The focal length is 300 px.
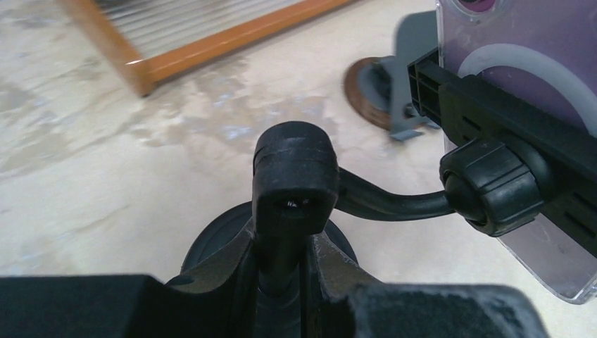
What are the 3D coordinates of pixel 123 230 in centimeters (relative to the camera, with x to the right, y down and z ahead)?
(-11.5, 3.8, 19.3)

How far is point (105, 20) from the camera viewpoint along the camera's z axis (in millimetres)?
223

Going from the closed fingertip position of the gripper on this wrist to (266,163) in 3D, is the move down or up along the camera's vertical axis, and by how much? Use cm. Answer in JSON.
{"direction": "up", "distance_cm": 2.7}

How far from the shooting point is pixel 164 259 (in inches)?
7.48

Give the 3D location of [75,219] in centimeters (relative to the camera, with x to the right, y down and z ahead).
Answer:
(-14.5, 3.0, 19.1)

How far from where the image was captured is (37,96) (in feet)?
0.747

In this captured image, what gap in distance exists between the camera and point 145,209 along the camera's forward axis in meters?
0.202

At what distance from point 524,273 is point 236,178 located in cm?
23.6

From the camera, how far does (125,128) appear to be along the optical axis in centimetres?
22.9

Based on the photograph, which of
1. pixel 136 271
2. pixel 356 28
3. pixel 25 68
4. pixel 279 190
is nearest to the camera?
pixel 279 190

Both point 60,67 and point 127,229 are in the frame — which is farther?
point 60,67

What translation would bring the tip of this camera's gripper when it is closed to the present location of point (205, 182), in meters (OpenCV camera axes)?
(-0.064, -0.017, 0.072)

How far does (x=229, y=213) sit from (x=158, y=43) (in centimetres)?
18.4

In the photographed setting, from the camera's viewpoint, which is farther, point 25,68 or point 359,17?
point 359,17

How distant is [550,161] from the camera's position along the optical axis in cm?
9.2

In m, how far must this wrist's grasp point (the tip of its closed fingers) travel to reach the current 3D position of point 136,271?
0.107

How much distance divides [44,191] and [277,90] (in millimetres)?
189

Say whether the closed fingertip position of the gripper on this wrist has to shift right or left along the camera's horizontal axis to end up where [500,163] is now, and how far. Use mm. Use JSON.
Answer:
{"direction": "right", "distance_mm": 72}

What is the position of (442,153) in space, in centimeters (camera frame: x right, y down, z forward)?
(12.9, -1.7, 27.9)

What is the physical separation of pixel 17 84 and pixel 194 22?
0.154 metres

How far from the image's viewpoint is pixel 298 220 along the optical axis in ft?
0.270

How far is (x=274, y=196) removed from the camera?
7.4 centimetres

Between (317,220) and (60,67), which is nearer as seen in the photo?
(317,220)

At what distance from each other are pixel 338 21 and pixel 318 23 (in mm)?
27

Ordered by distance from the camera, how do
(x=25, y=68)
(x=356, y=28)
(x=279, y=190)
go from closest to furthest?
1. (x=279, y=190)
2. (x=25, y=68)
3. (x=356, y=28)

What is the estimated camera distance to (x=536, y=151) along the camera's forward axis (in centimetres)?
9.5

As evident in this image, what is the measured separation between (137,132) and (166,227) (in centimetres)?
8.1
